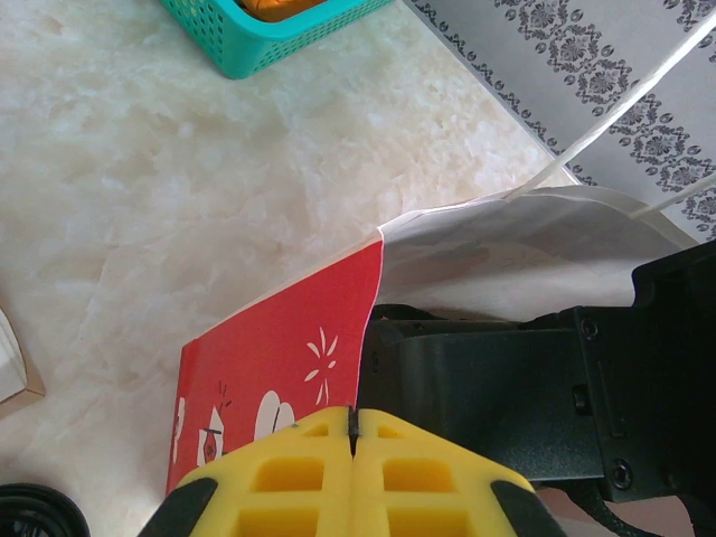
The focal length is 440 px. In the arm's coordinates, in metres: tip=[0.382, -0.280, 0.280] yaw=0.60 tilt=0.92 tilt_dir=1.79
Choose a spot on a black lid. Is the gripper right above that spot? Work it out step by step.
Black lid: at (34, 509)
Spot straight below the gripper: (191, 440)
Offset right in the image ≈ -0.083 m
Offset up in the image ≈ -0.038 m
Image right, in the arm's axes = (cos(yaw), sin(yaw)) = (cos(0.60), sin(0.60)) = (0.825, 0.565)
Image up, in the arm's axes = (-sin(yaw), cos(yaw)) = (-0.565, 0.825)
Move = offset right · image right + offset up · image up = -0.083 · (0.825, 0.565) + (-0.038) · (-0.565, 0.825) = (-0.047, -0.078) m
Goal = tip + move = (0.382, -0.280) + (-0.047, -0.078) = (0.335, -0.358) m
Distance to move = √((-0.047)² + (-0.078)²) = 0.091 m
Lined up (within 0.02 m)? 0.091 ≥ 0.02, so no
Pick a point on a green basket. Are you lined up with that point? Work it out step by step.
Green basket: at (242, 44)
Spot straight below the gripper: (191, 440)
Offset right in the image ≈ -0.011 m, after correcting for the viewing angle (in raw pixels, the point is right of the landing spot)
Offset up in the image ≈ 0.295 m
Image right, in the arm's axes = (cos(yaw), sin(yaw)) = (cos(0.60), sin(0.60)) = (0.825, 0.565)
Image up, in the arm's axes = (-sin(yaw), cos(yaw)) = (-0.565, 0.825)
Move = offset right · image right + offset up · image up = -0.011 · (0.825, 0.565) + 0.295 · (-0.565, 0.825) = (-0.176, 0.237) m
Goal = tip + move = (0.382, -0.280) + (-0.176, 0.237) = (0.206, -0.043) m
Distance to move = √((-0.176)² + 0.237²) = 0.295 m
Lined up (within 0.02 m)? 0.295 ≥ 0.02, so no
